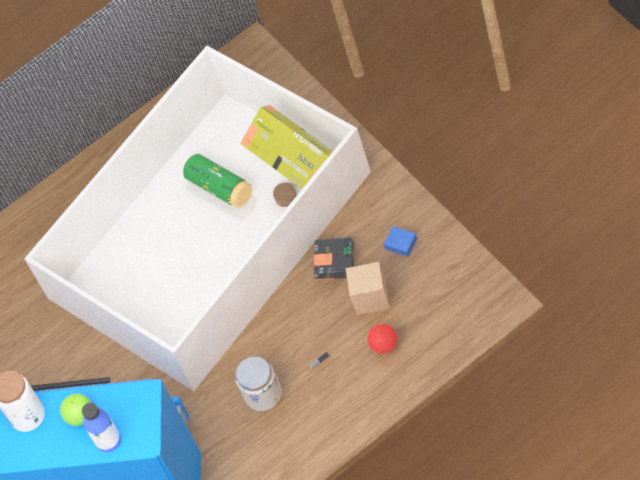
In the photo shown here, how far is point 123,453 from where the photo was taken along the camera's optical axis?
426.8cm

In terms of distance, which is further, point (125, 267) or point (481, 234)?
point (481, 234)

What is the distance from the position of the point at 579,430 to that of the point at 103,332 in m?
1.186

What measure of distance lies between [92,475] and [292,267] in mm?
700

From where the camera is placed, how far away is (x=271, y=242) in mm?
4647

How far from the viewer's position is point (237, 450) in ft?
15.069

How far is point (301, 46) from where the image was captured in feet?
19.627

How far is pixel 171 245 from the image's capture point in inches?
191.19

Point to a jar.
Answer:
(19, 402)

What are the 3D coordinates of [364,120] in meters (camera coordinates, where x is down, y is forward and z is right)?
(-0.299, 5.833, 0.111)

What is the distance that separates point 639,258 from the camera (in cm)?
549.4

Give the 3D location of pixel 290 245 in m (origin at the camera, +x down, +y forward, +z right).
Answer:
(0.011, 4.720, -0.060)

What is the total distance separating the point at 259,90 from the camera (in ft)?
15.988

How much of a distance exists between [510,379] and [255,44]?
39.40 inches

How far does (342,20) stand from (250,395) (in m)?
1.417

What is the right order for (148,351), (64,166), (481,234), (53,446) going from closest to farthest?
1. (53,446)
2. (148,351)
3. (64,166)
4. (481,234)

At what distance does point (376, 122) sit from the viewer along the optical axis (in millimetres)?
5823

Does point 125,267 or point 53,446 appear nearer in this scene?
point 53,446
